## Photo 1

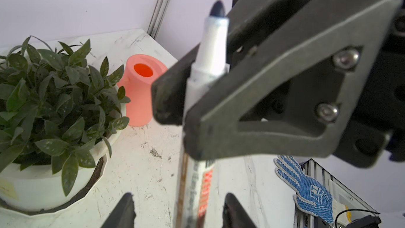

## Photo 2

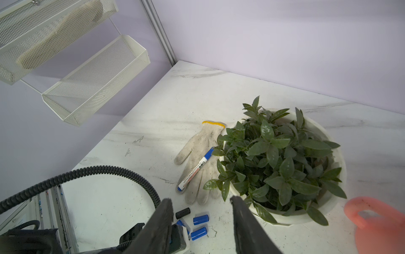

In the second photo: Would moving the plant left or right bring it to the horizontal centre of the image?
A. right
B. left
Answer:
B
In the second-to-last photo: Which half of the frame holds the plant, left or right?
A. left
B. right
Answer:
A
